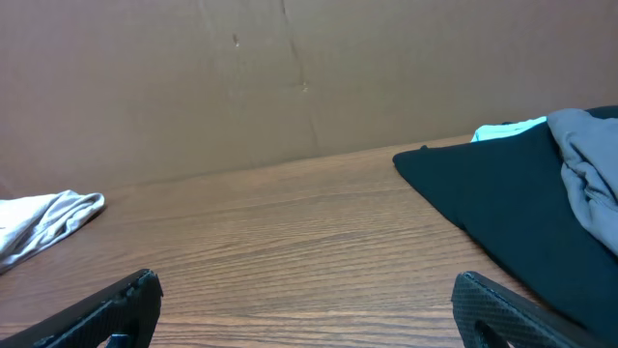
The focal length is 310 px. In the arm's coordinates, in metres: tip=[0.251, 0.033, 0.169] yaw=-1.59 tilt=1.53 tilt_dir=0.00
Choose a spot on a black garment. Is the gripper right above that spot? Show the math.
Black garment: pixel (490, 180)
Spot straight below the gripper: below the picture
Error right in the picture: about 0.206 m
Error up in the picture: about 0.296 m
Picture right, in the arm's axes = (cos(yaw), sin(yaw)) = (cos(-1.59), sin(-1.59)) = (-0.019, -1.000)
Picture up, in the arm's axes = (-sin(yaw), cos(yaw)) = (1.000, -0.019)
Move = error right * picture right + error up * picture up = 0.206 * (-0.019, -1.000) + 0.296 * (1.000, -0.019) = (0.292, -0.212) m
Target = tip + move = (0.251, 0.033) + (0.292, -0.212) = (0.543, -0.179) m
Distance to move = sqrt(0.292^2 + (-0.212)^2) = 0.361 m
Lined up (within 0.02 m)? 0.361 >= 0.02, so no
